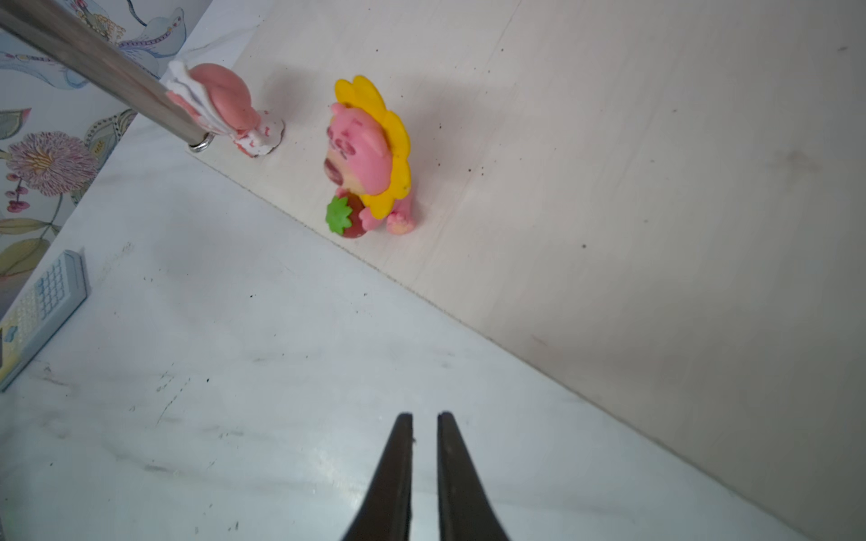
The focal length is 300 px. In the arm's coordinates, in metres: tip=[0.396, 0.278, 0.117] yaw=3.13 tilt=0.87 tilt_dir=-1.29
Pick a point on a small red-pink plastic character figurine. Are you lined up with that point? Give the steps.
Small red-pink plastic character figurine: pixel (205, 89)
Going straight down, the gripper lands at: (479, 406)
Gap right in the image ≈ -0.126 m
Gap up in the image ≈ 0.158 m
Image right, in the arm's axes = (cos(yaw), sin(yaw)) = (cos(3.13), sin(3.13)) = (-1.000, 0.012)
Image up, in the arm's axes = (-sin(yaw), cos(yaw)) = (-0.012, -1.000)
Move = gap right · image right + gap up · image up = -0.126 · (-1.000, 0.012) + 0.158 · (-0.012, -1.000) = (0.124, -0.160) m
Goal = tip + move = (0.396, 0.278) + (0.124, -0.160) = (0.520, 0.118) m
Distance to move = √(0.124² + (-0.160)²) = 0.202 m
Lined up (within 0.02 m)? 0.202 ≥ 0.02, so no
